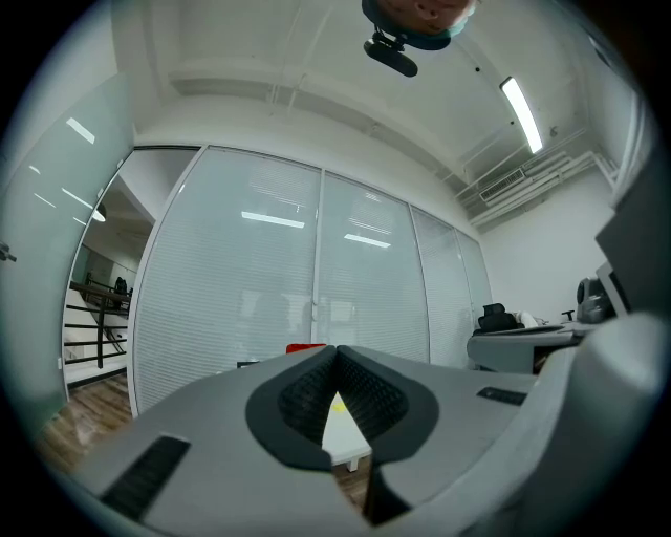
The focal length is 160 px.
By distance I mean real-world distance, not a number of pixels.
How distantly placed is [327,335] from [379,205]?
125.4cm

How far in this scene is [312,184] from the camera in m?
1.221

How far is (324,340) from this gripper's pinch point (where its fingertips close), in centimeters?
87.6

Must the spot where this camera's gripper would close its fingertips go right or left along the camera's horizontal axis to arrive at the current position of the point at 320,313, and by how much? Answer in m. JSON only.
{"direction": "left", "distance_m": 0.095}

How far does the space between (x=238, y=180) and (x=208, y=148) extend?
52.5 cm

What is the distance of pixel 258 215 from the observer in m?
0.958

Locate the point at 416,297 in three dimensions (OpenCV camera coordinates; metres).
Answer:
(0.731, 0.269, 1.304)

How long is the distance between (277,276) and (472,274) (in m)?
2.661

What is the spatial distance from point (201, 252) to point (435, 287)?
6.437 ft

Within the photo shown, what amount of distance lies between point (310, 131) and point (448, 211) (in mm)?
2348

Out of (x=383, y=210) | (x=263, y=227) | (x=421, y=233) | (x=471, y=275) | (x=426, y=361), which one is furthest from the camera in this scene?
(x=471, y=275)

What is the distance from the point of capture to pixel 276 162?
1147 millimetres

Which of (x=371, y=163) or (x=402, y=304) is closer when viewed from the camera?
(x=402, y=304)

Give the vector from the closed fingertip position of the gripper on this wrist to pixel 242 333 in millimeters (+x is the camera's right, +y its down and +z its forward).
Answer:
(-494, 296, 625)

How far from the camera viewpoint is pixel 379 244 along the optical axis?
4.245 ft

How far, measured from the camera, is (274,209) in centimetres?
101.6

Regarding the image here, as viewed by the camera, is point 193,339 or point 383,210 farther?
point 383,210

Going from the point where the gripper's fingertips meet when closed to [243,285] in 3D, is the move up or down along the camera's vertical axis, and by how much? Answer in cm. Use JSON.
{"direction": "down", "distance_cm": 5.1}

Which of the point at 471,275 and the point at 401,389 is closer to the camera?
the point at 401,389

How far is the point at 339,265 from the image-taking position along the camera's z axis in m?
1.081

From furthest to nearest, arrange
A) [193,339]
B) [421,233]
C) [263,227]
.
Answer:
[421,233], [263,227], [193,339]

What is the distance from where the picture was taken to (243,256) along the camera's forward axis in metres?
0.853

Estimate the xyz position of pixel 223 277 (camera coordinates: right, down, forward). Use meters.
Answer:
(-0.616, 0.057, 0.775)

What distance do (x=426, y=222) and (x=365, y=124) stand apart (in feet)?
5.380

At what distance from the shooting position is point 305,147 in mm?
1341

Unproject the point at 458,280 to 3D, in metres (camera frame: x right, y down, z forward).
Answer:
(1.585, 0.172, 1.718)

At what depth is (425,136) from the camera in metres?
1.717
